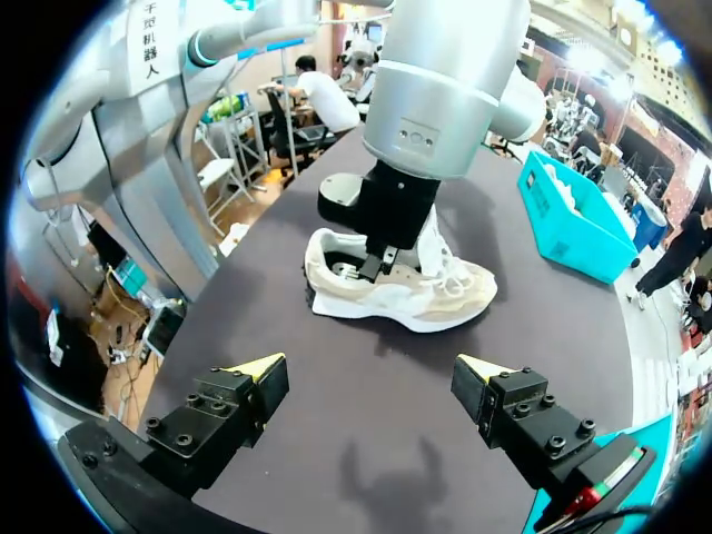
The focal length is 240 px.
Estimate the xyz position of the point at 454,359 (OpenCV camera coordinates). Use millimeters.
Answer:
(120, 125, 309)

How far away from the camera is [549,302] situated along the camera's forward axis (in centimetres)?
37.1

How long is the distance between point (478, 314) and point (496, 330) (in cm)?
4.2

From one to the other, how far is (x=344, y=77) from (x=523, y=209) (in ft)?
14.727

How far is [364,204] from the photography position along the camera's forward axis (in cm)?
20.4

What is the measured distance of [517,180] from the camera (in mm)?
669

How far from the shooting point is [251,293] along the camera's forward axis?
36.1 centimetres

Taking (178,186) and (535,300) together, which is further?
(178,186)

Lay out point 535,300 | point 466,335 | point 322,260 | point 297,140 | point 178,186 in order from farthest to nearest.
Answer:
point 297,140 → point 178,186 → point 535,300 → point 466,335 → point 322,260

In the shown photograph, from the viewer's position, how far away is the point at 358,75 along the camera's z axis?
10.270 ft

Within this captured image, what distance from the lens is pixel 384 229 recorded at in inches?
8.57

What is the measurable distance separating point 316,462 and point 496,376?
0.883 feet

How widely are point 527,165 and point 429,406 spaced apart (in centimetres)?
73.3

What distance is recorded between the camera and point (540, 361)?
0.300 meters

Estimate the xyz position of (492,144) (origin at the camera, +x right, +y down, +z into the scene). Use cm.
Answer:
(166.5, -178.6, 256.0)

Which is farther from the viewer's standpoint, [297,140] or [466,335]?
[297,140]

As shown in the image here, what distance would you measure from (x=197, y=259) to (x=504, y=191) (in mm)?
972

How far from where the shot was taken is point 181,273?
1.870 feet

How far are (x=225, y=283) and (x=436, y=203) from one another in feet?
1.611

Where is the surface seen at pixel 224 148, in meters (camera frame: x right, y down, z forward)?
(-1.255, -1.068, 1.499)

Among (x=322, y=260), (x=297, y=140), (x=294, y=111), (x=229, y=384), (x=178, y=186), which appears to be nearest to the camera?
(x=229, y=384)

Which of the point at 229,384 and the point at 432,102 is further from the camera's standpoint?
the point at 432,102

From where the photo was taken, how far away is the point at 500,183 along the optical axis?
636 millimetres
